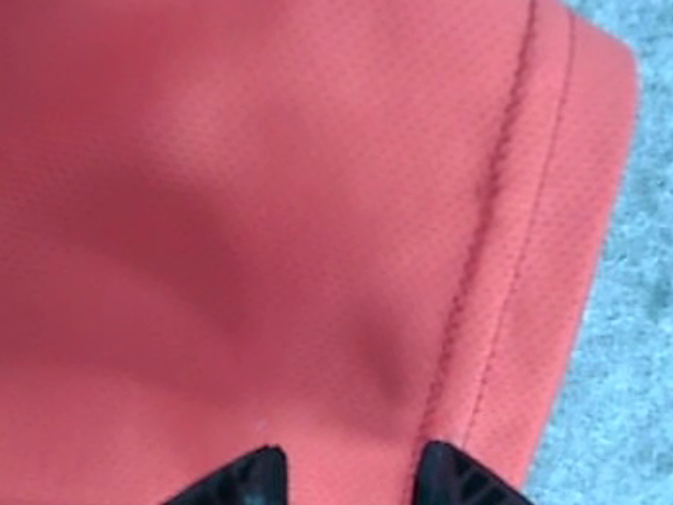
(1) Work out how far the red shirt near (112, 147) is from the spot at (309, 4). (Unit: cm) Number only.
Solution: 3.8
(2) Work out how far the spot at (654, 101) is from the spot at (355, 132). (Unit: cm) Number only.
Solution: 5.3
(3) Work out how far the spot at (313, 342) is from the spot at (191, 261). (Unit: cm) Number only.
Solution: 2.4
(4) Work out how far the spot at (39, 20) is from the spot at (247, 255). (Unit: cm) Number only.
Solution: 4.8
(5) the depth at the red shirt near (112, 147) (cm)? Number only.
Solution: 14.1
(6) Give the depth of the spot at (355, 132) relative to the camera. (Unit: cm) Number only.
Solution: 13.6
